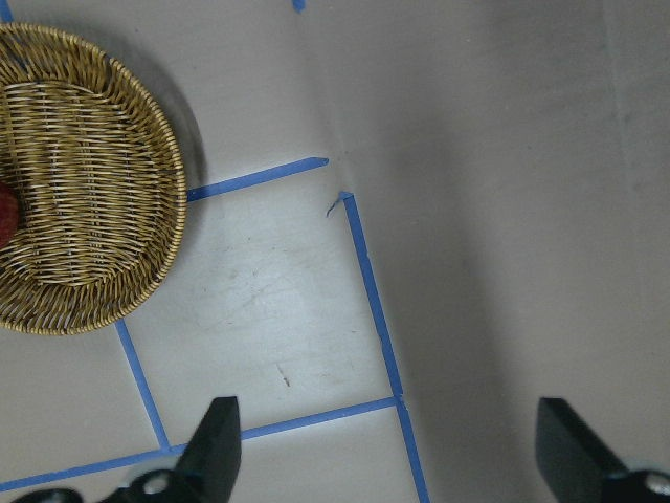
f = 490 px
How long would a straight line from the spot at (521, 205) to the spot at (416, 188) be?
A) 16.0 cm B) 9.3 cm
B
Between the spot at (528, 109) and the spot at (168, 379), what's closest to the camera?
A) the spot at (528, 109) B) the spot at (168, 379)
A
i need the depth for the spot at (416, 188)
A) 21.0 cm B) 42.1 cm
B
How far back from the lens is the spot at (62, 454)?
A) 23.3 cm B) 48.9 cm C) 102.8 cm D) 215.9 cm
B
